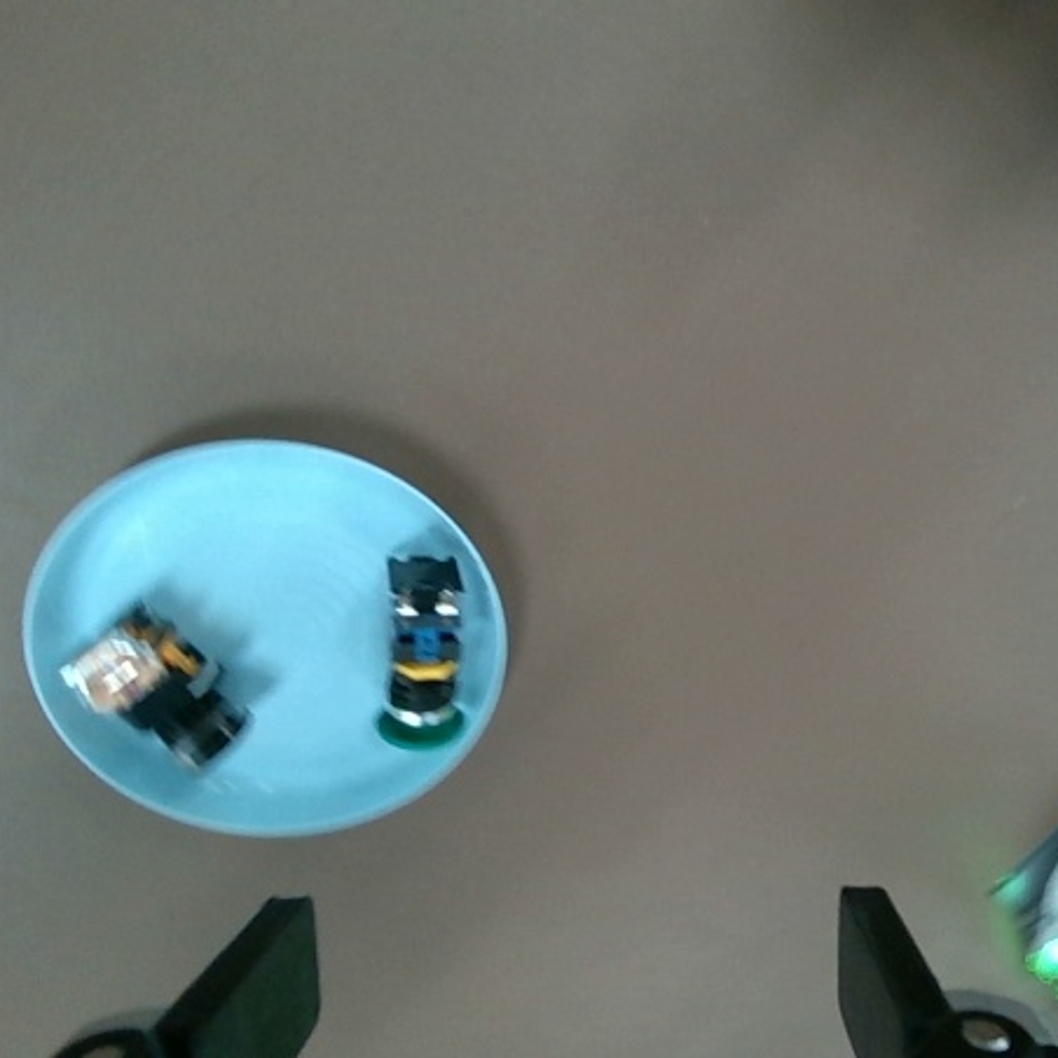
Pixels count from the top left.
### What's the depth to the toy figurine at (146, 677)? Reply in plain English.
354 mm or so.

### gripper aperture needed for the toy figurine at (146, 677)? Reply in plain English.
My estimate is 37 mm.

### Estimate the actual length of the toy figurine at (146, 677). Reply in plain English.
It comes to about 64 mm.

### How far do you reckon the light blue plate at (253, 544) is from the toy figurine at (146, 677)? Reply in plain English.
Roughly 66 mm.

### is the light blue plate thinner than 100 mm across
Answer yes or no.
no

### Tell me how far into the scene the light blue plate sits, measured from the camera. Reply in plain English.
369 mm or so.

